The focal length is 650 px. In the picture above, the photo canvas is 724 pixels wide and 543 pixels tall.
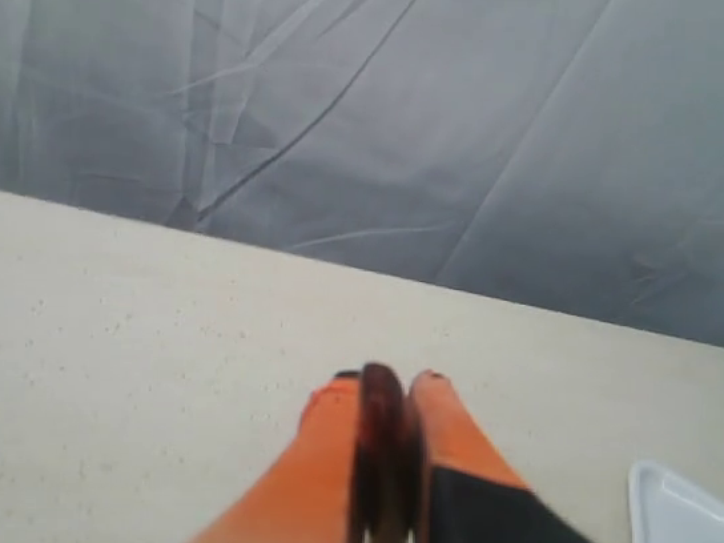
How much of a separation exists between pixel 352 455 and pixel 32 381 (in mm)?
262

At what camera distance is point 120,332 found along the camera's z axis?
1.124 feet

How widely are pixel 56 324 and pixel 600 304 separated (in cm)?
58.3

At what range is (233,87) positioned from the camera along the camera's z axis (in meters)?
0.502

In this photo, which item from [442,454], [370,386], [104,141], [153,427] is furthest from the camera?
[104,141]

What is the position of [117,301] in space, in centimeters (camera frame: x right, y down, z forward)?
(-13.0, 1.6, 35.7)

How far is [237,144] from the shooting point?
53.4 cm

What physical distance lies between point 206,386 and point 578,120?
1.326ft

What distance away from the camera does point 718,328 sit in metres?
0.800

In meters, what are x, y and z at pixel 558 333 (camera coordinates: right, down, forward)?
(0.162, 0.051, 0.538)

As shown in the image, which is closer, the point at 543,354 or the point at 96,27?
the point at 96,27

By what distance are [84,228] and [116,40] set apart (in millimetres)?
158

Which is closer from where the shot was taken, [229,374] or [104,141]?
[229,374]

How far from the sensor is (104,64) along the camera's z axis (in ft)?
1.557

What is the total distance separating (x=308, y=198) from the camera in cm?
57.9

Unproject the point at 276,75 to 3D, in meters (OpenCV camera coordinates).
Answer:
(-0.066, -0.151, 0.502)

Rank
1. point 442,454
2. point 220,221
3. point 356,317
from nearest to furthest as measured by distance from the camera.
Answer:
point 442,454 < point 356,317 < point 220,221

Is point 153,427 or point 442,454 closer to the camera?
point 442,454

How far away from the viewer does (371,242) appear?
62.5cm

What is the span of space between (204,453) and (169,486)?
2.3 cm

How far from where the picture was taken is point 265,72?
49.9 cm

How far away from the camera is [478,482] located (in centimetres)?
8.0

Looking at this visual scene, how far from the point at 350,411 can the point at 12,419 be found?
0.240 meters
